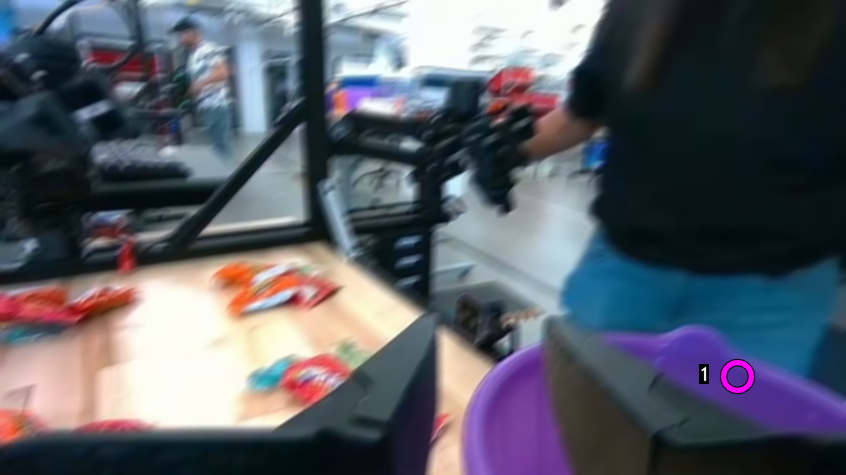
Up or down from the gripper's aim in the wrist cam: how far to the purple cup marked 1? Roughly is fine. 3 inches down.
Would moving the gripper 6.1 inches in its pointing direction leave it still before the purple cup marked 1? No.
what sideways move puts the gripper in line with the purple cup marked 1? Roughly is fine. 5 inches right.
